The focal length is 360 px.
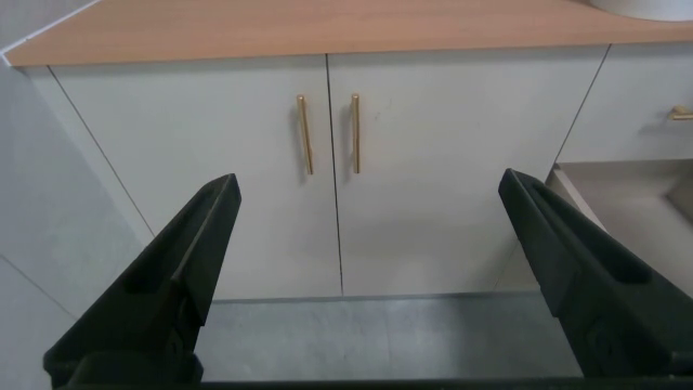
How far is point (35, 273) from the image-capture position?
0.522m

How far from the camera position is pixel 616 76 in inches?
20.19

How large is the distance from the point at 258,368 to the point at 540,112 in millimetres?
865

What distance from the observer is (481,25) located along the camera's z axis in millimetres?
500

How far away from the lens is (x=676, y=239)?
0.706 metres

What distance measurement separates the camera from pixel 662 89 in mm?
530

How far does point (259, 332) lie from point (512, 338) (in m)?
0.695

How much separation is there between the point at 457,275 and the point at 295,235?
426 mm

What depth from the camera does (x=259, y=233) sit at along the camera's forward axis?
29.54 inches

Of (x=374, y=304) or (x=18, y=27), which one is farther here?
(x=374, y=304)

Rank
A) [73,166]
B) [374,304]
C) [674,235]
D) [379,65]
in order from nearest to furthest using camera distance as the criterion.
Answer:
[379,65] → [73,166] → [674,235] → [374,304]

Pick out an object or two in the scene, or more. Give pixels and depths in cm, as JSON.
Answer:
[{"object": "cabinet doors", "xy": [324, 163], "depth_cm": 62.1}]

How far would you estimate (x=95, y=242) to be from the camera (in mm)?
633

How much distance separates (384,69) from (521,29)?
0.649ft

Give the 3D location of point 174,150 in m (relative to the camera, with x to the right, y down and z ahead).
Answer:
(-0.286, -0.086, 0.597)

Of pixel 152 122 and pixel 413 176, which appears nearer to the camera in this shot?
pixel 152 122

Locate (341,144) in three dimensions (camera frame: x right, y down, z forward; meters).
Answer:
(-0.002, -0.094, 0.593)

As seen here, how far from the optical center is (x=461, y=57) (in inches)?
19.17
